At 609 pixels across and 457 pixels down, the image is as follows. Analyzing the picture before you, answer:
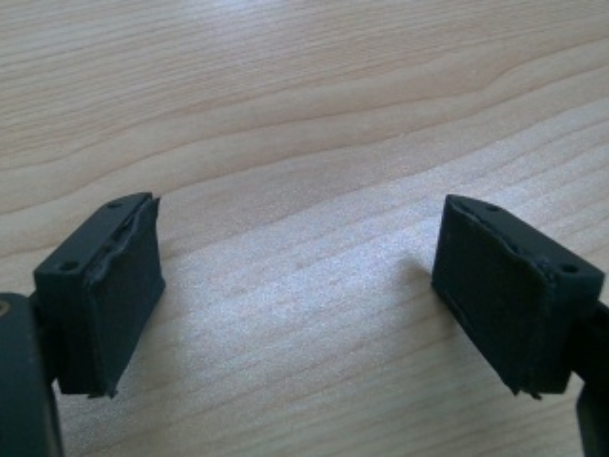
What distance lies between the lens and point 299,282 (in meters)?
0.11

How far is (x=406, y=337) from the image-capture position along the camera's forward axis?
0.340 ft

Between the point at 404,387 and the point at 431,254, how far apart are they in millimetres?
36

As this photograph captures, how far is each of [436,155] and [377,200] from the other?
0.03 metres

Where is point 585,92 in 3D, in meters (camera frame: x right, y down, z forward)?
(0.093, -0.045, 0.144)

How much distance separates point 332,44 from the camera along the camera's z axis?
145mm

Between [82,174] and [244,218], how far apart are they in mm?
50

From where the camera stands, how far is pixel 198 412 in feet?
0.30

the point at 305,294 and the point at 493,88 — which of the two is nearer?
the point at 305,294

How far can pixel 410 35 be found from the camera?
0.492 feet

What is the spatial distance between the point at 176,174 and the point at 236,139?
0.84 inches

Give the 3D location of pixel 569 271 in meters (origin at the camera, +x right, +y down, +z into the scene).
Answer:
(0.040, 0.006, 0.065)

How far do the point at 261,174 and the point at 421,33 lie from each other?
0.08m

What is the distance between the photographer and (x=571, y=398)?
99 millimetres

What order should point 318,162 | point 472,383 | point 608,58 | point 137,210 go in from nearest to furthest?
1. point 137,210
2. point 472,383
3. point 318,162
4. point 608,58

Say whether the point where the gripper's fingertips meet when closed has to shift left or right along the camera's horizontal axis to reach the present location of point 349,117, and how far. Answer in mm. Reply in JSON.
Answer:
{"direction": "right", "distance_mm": 18}

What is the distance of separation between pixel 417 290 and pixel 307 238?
0.03 m

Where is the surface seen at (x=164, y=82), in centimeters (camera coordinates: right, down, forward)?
(-4.6, -4.8, 13.2)

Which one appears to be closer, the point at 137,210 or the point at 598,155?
the point at 137,210

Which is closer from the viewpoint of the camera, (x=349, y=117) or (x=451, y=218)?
(x=451, y=218)

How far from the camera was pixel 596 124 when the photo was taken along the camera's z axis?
5.43 inches

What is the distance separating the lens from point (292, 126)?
128 mm

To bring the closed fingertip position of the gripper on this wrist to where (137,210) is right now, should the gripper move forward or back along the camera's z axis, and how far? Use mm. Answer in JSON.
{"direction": "back", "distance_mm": 28}

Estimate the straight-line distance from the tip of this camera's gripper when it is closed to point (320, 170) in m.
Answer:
0.02

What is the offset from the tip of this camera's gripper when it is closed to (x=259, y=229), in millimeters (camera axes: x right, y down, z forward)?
(-9, 5, 5)

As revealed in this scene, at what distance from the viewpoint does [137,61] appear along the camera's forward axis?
13.5 cm

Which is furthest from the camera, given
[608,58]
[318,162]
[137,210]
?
[608,58]
